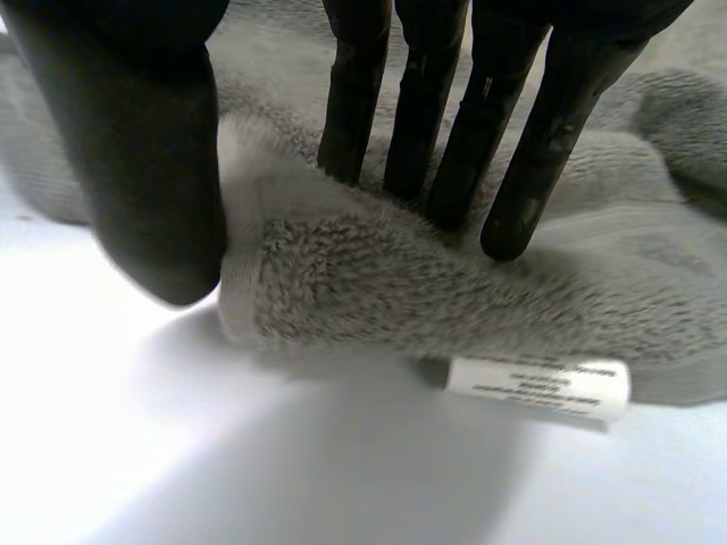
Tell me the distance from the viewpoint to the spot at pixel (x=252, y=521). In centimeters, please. 20.9 cm or so.
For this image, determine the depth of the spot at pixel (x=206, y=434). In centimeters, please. Estimated at 23.2 cm.
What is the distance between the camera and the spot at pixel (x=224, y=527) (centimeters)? 20.7 cm from the camera.
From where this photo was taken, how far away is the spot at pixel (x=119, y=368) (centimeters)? Approximately 25.1 cm.
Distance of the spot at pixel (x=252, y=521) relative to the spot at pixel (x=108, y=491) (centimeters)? My estimate is 7.0 cm.
